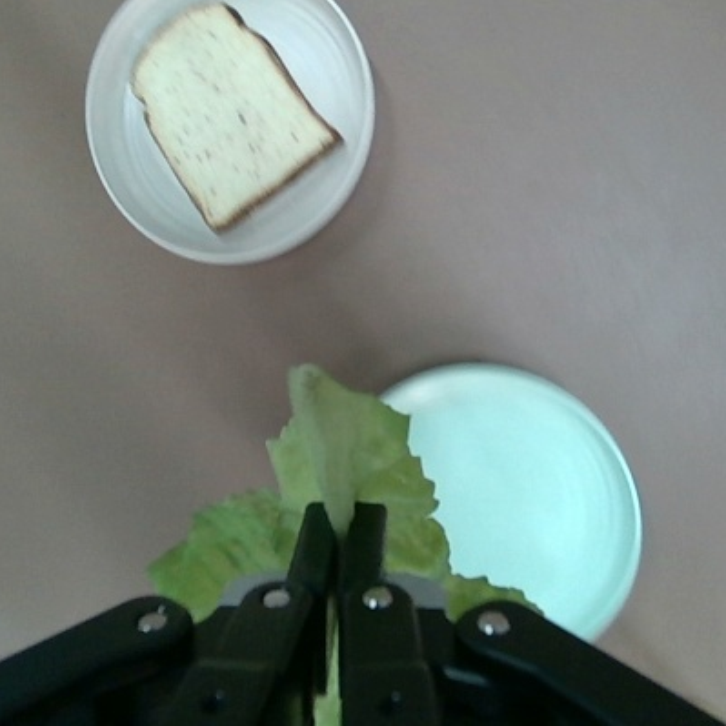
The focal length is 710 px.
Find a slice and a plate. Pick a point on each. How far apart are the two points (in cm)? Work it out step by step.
Slice: pixel (235, 126), depth ≈ 46.8 cm
Plate: pixel (279, 2), depth ≈ 46.0 cm
Gap in the image plane ≈ 8.5 cm
Depth gap = 46.8 - 46.0 = 0.8 cm
Total distance = √(gap in the image plane² + depth gap²) = √(8.5² + 0.8²) = 8.5 cm
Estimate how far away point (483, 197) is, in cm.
46.2
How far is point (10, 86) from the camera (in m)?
0.512
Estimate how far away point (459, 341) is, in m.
0.469
